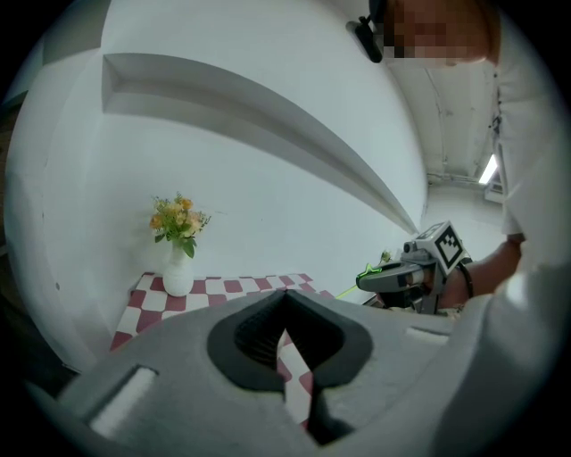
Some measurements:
Comparing the surface at (382, 210) and the surface at (291, 257), the more distant object is the surface at (382, 210).
The distance between the lens and the surface at (221, 162) is 0.447 meters.
The depth of the surface at (285, 237) is 0.677 meters.
Of the two, the surface at (293, 213) and the surface at (259, 209), the farther is the surface at (293, 213).
